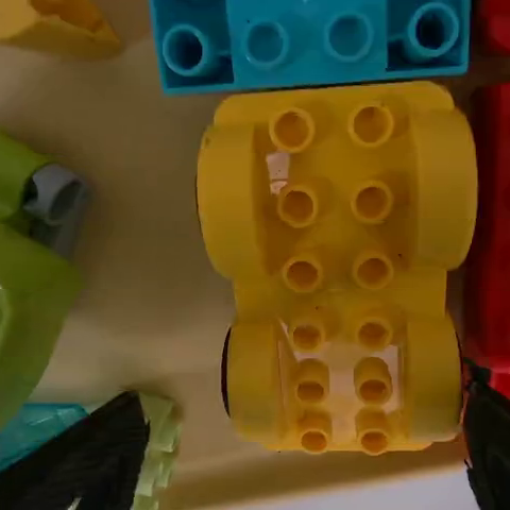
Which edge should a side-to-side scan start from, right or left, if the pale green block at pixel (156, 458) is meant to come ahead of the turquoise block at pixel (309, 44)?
Left

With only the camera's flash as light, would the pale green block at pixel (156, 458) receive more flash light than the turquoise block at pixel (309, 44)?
No

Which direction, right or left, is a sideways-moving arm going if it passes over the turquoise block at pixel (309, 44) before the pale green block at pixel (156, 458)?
Left

